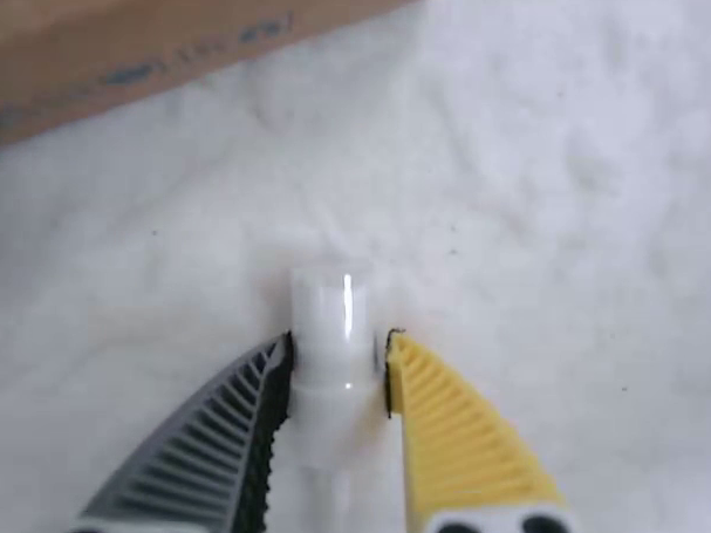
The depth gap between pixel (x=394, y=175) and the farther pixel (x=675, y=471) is 0.021 m.
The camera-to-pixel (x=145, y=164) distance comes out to 0.119 m.
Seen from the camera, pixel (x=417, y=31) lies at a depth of 0.125 m.
